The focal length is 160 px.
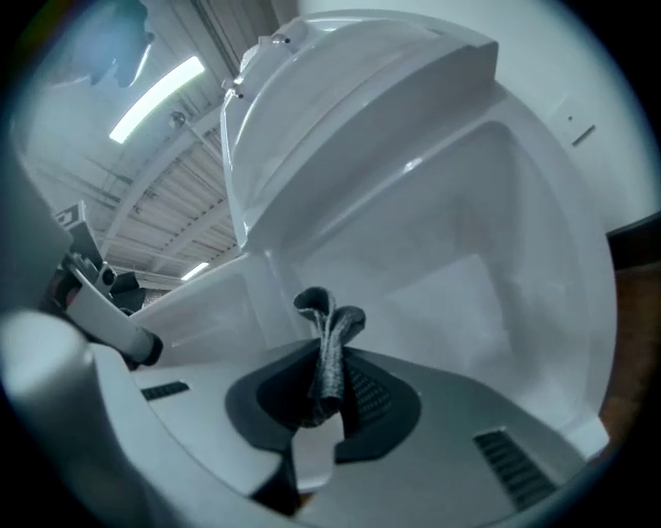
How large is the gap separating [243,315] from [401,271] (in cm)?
24.8

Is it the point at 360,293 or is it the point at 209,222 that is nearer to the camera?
the point at 360,293

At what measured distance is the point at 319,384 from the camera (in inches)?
3.21

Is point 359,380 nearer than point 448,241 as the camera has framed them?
Yes

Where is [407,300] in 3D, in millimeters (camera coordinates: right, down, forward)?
(131, 66, 248)

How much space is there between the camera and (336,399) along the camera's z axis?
73 millimetres

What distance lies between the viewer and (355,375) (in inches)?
3.01

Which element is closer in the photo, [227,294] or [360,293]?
[227,294]

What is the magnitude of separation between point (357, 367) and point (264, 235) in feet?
0.53

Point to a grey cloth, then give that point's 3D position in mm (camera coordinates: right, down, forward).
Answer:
(328, 340), at (-2, 52, 97)

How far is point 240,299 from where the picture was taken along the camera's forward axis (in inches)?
6.75

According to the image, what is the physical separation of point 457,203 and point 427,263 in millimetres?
111

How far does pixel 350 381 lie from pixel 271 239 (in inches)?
6.55

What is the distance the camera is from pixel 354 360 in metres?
0.08

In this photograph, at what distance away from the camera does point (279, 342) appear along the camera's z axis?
16.5cm

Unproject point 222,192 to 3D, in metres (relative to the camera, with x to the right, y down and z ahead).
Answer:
(-2.113, -1.368, 2.502)

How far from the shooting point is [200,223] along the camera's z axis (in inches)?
103.49

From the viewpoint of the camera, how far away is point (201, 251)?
134.11 inches
